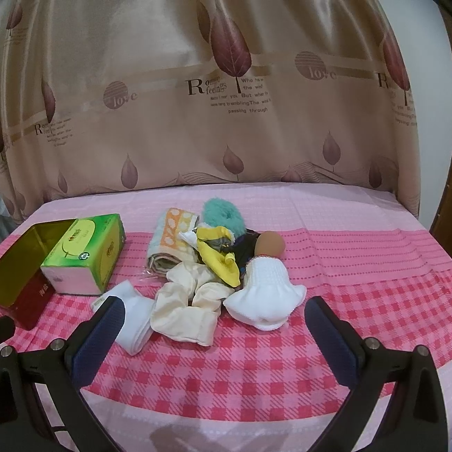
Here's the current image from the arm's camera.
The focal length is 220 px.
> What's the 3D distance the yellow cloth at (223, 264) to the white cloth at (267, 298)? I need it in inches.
2.4 inches
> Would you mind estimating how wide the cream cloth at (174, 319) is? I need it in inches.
2.5 inches
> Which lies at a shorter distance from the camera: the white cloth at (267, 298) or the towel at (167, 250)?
the white cloth
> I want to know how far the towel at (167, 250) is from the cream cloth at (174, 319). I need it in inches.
3.4 inches
